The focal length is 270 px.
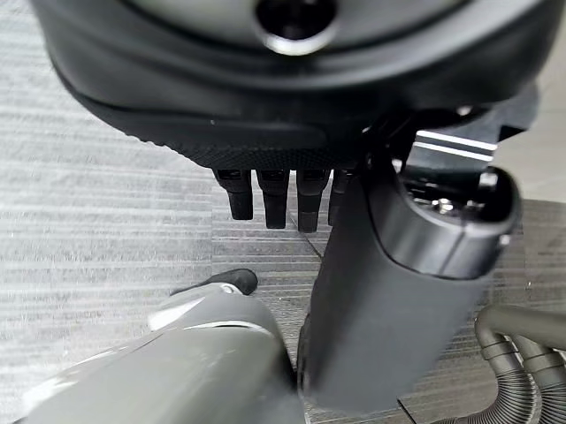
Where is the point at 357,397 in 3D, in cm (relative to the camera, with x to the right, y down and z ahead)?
(2.1, 5.9, 9.1)

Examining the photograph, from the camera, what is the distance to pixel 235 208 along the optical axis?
15.0 cm

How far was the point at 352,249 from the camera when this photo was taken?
0.068 metres

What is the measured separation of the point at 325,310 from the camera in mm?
81

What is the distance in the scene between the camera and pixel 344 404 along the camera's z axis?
3.73 inches

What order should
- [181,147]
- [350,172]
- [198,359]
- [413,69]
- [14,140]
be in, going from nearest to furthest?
[413,69] → [181,147] → [350,172] → [198,359] → [14,140]

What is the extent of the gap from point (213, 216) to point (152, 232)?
135mm

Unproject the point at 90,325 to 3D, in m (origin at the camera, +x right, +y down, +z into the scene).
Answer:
(-0.431, 0.214, 0.559)

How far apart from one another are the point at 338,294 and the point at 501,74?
0.059 metres

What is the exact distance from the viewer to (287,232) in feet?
2.224

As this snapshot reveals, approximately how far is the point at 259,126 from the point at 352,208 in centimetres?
3.0

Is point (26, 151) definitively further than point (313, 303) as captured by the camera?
Yes

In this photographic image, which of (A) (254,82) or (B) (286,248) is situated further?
(B) (286,248)

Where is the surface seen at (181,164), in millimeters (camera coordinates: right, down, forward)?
(-266, -136, 620)

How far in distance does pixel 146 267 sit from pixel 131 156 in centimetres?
24.8

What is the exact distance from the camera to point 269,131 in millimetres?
62

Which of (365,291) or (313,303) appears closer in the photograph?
(365,291)

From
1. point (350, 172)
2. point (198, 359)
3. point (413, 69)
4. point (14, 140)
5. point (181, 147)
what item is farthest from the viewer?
point (14, 140)

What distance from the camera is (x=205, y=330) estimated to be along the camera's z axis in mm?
162

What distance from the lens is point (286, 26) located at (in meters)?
0.045

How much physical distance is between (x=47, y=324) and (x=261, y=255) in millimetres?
455

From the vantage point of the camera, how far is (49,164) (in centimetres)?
55.6

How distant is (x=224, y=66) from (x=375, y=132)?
36mm
